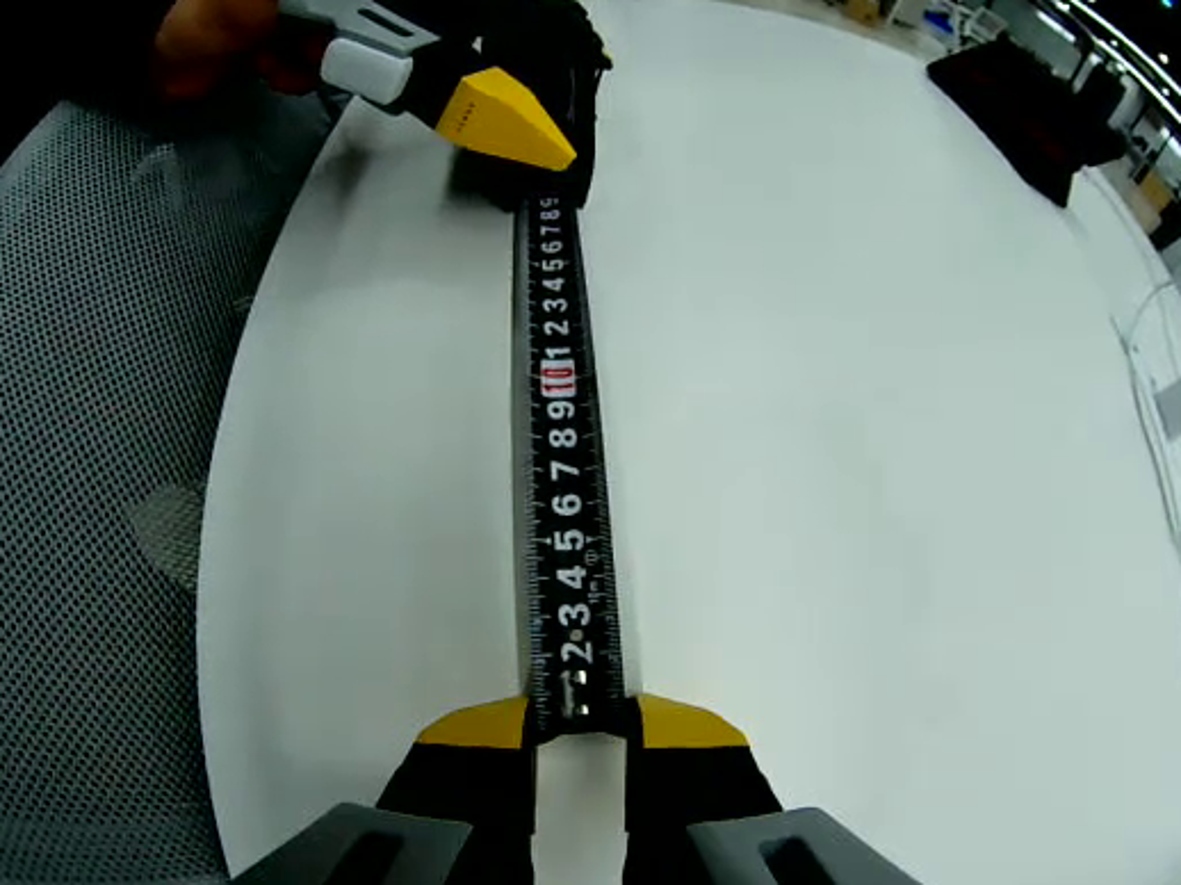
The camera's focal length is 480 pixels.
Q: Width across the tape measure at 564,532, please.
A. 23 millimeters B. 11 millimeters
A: A
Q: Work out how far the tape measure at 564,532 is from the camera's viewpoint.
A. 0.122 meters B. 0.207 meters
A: A
